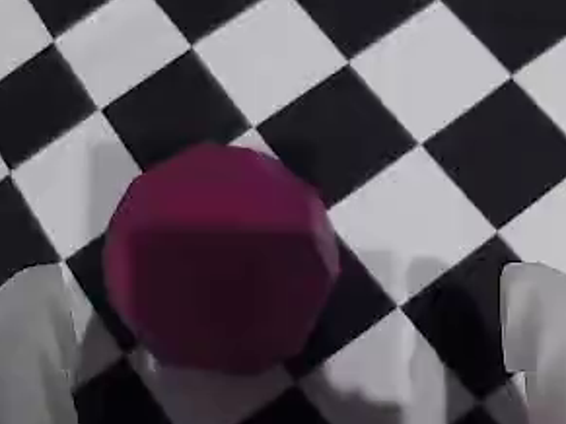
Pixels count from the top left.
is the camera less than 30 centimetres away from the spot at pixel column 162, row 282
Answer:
Yes.
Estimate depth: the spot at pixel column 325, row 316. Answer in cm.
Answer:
17
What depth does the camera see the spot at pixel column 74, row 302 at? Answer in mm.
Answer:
176
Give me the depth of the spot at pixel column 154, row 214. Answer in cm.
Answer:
15
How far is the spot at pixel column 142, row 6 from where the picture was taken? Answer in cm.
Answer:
20
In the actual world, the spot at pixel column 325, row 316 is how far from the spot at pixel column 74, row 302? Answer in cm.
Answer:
4
